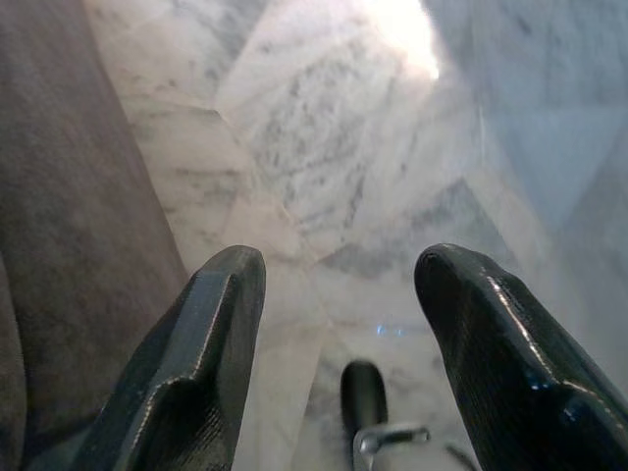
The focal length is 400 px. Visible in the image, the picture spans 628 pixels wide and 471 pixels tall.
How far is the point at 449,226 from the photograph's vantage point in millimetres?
673

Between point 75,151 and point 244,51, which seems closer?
point 75,151

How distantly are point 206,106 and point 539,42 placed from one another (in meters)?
0.61

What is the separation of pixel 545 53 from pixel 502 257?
37.8cm

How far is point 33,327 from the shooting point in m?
0.23

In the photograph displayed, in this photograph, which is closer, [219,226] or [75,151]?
[75,151]

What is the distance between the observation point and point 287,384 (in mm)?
650

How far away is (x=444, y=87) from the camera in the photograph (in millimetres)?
706

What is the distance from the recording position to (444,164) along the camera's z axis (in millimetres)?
687

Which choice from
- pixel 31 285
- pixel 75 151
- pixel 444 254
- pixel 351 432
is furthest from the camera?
pixel 351 432

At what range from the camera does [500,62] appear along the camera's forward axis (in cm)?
70.7

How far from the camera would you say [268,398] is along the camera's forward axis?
648 mm

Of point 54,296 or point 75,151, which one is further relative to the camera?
point 75,151

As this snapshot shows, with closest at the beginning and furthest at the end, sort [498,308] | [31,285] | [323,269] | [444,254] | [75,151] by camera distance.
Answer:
[498,308]
[444,254]
[31,285]
[75,151]
[323,269]

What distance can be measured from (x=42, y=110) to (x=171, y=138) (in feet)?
1.41

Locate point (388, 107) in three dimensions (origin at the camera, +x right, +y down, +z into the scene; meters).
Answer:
(0.123, -0.228, 0.707)

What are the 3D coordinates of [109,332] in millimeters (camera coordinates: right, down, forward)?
(-148, 68, 279)

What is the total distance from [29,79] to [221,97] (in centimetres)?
43.9

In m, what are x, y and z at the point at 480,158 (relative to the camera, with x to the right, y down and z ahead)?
(0.278, -0.133, 0.685)

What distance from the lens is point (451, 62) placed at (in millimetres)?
712

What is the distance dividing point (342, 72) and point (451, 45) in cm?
20.3

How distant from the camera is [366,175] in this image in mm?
692

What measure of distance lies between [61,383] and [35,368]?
1.7 centimetres
